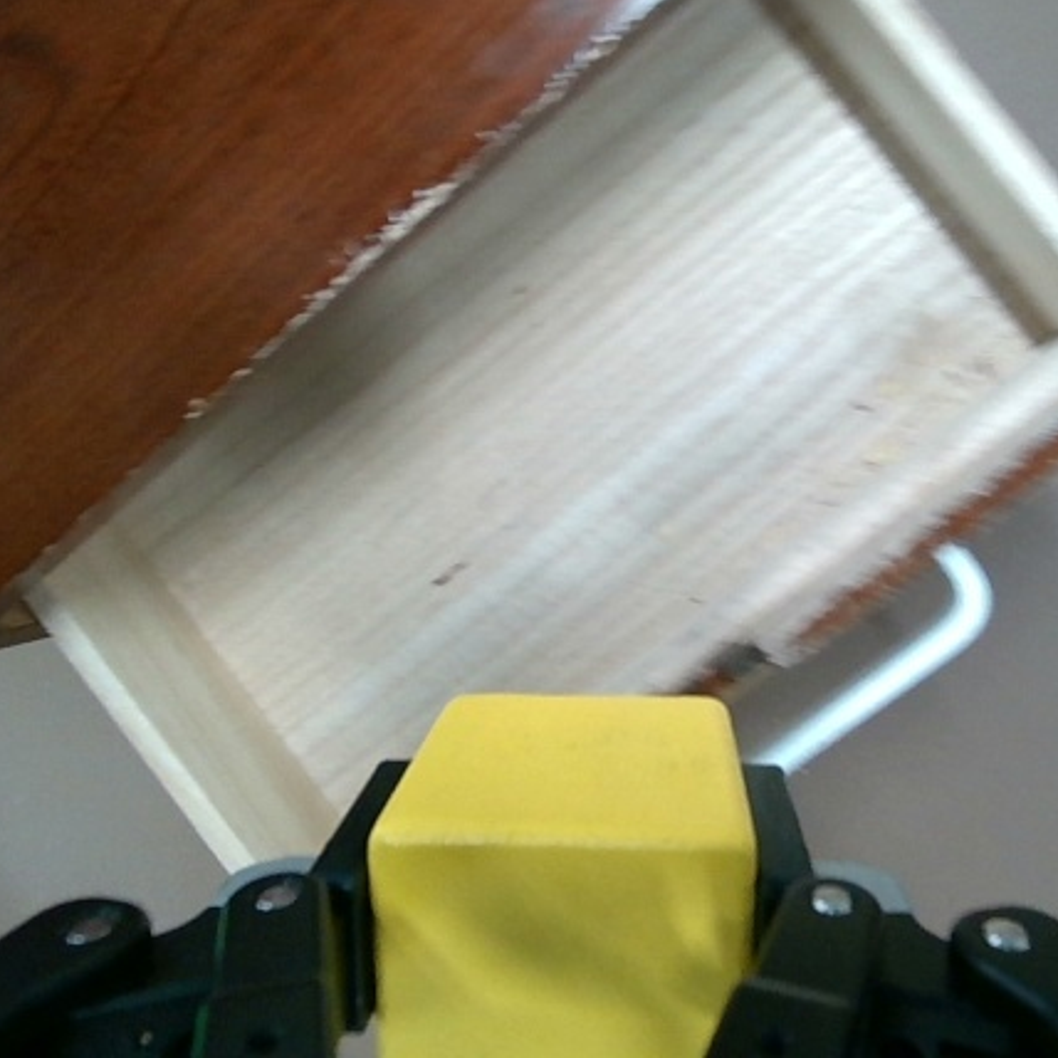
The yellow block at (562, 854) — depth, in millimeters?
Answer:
Approximately 113 mm
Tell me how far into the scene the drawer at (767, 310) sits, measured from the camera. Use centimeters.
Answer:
Approximately 32 cm
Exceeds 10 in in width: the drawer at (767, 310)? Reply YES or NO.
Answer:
NO
